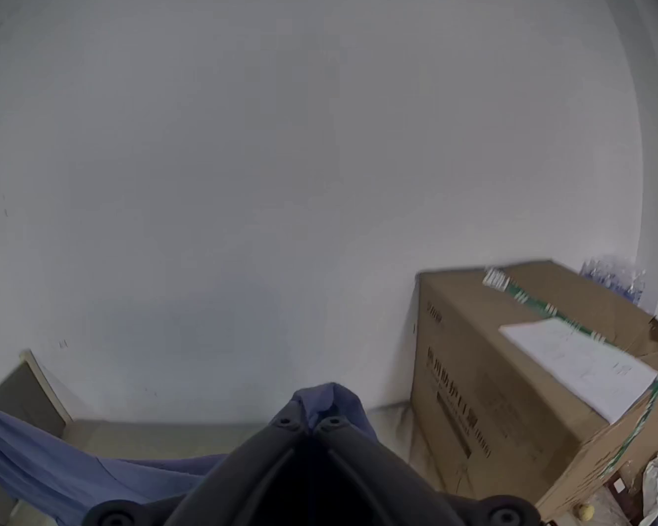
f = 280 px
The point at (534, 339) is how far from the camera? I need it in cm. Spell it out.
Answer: Forty-two centimetres.
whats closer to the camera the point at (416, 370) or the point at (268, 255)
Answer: The point at (268, 255).
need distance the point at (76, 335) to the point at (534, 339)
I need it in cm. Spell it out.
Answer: One hundred twenty-nine centimetres.
